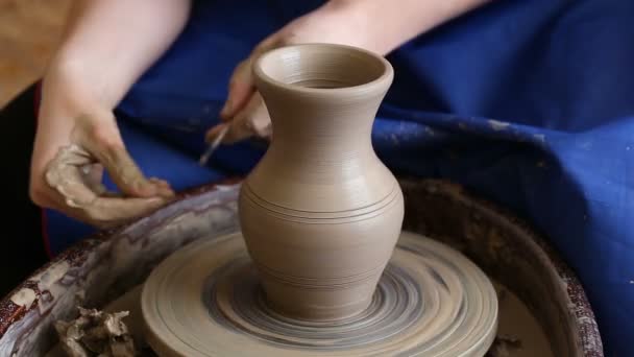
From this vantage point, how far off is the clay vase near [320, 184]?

93.1 cm

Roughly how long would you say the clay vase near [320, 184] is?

22.0 cm

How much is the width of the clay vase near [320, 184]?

12.2 cm

